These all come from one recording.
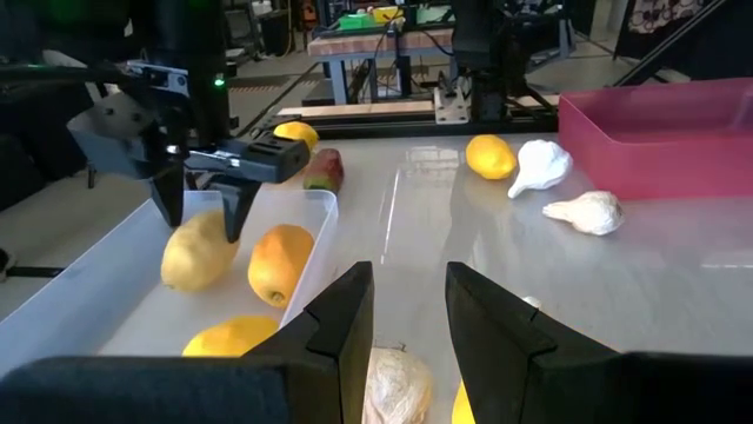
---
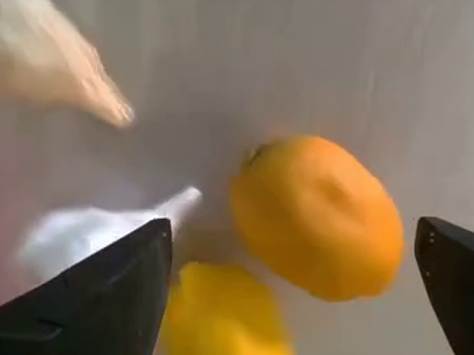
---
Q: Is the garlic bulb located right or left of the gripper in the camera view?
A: Left.
